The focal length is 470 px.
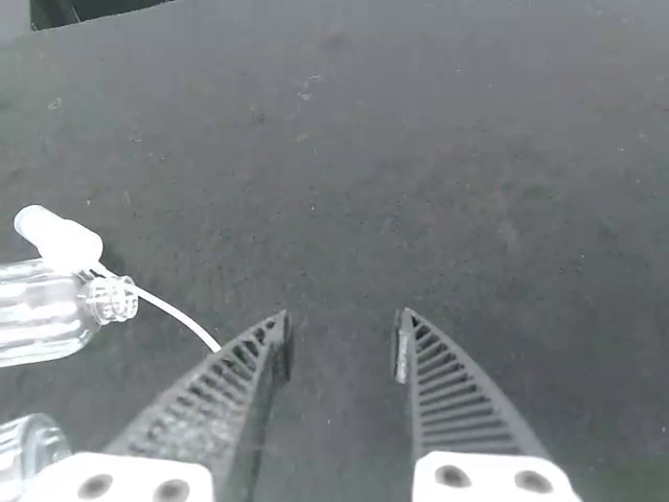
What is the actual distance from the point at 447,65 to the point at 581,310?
0.579 feet

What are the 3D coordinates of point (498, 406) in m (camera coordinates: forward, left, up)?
(0.094, -0.034, -0.032)

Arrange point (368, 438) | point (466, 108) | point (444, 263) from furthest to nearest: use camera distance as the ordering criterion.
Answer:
point (466, 108)
point (444, 263)
point (368, 438)

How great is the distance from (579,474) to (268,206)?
0.569 ft

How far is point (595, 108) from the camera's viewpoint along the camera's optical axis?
267 millimetres

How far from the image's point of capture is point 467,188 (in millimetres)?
240

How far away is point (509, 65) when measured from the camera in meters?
0.30

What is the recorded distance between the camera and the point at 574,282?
206mm

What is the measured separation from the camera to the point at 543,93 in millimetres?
278

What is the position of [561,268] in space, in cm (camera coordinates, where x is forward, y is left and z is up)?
(21.0, -10.4, -1.0)

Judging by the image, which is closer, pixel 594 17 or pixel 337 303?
pixel 337 303

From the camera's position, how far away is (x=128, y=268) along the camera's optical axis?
22.8cm

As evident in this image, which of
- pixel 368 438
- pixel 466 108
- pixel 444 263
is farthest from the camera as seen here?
pixel 466 108

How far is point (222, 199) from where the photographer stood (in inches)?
9.83

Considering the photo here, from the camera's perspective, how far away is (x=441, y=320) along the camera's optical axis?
0.20 m

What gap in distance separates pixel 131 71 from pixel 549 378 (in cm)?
31.0

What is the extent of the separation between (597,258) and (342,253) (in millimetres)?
113

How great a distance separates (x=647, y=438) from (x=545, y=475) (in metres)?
0.12

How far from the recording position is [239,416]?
9.4 centimetres

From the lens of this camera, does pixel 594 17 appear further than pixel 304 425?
Yes

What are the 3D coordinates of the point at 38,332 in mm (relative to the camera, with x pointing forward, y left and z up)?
(188, 114, -34)

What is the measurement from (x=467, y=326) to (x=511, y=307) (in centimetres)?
2.1

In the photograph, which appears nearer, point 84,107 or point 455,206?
point 455,206
